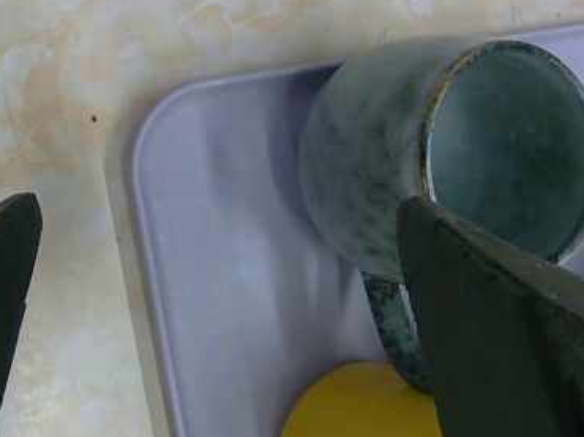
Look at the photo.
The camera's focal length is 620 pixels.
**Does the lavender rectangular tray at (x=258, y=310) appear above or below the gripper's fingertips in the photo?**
below

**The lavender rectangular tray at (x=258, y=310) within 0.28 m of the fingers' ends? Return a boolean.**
true

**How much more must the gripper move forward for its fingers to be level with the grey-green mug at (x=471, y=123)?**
0.089 m

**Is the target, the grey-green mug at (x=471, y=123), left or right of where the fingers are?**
right

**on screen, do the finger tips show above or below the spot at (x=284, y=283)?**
above

